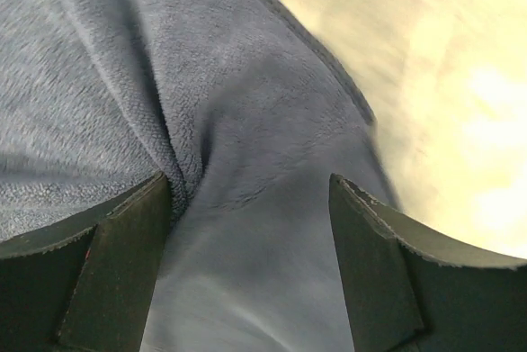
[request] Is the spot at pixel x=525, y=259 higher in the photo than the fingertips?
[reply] No.
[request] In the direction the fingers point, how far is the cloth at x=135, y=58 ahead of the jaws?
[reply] Around 27 millimetres forward.
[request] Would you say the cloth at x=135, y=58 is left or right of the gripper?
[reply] That's left.
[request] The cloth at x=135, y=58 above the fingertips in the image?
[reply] Yes.
